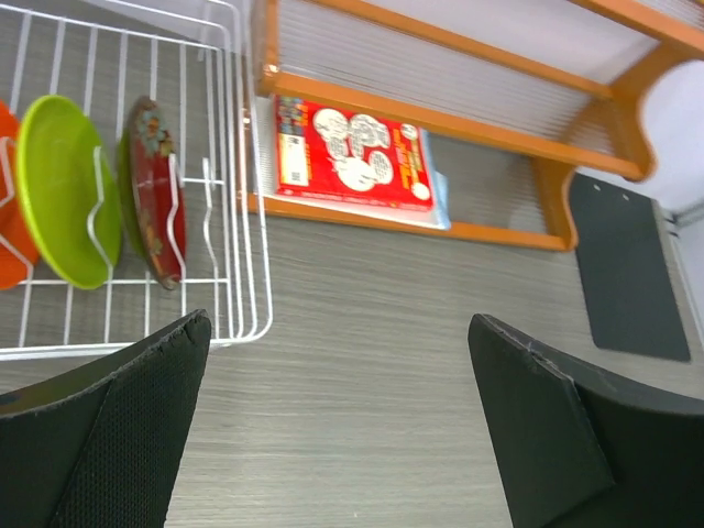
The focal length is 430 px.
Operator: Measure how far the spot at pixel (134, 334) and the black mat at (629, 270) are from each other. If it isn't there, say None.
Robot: About 73.1 cm.
